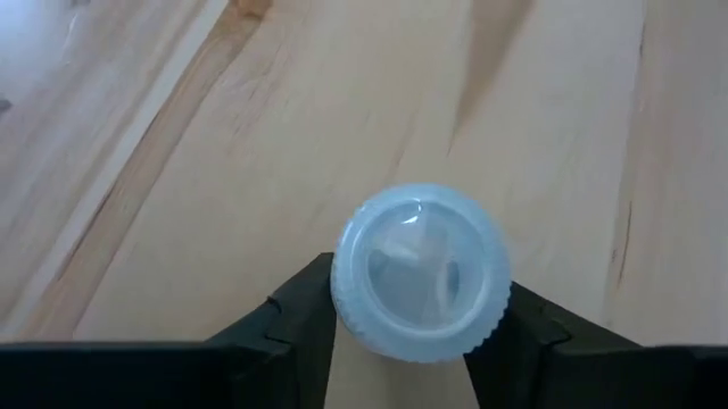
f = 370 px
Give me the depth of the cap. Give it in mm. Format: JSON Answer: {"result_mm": 78}
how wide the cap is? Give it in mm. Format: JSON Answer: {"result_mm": 37}
